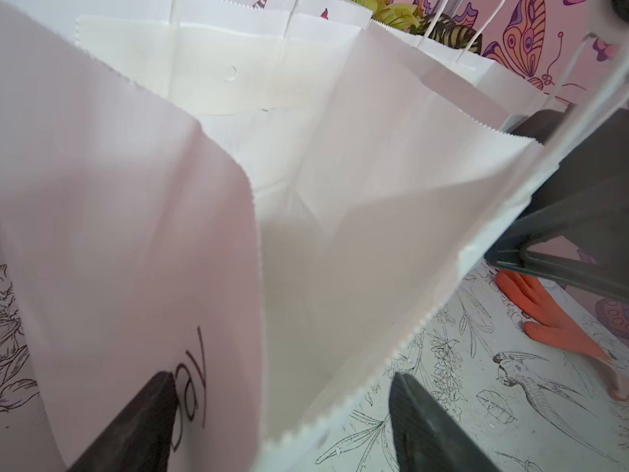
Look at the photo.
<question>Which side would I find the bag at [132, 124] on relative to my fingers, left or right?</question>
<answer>From what I can see, left.</answer>
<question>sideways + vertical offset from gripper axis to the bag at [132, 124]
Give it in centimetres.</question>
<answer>It's 3.9 centimetres to the left and 6.8 centimetres up in the gripper's frame.</answer>
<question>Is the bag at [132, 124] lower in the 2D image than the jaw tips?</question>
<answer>No.</answer>
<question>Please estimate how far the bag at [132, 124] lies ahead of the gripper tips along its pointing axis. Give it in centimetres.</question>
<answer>Approx. 2.1 centimetres.</answer>
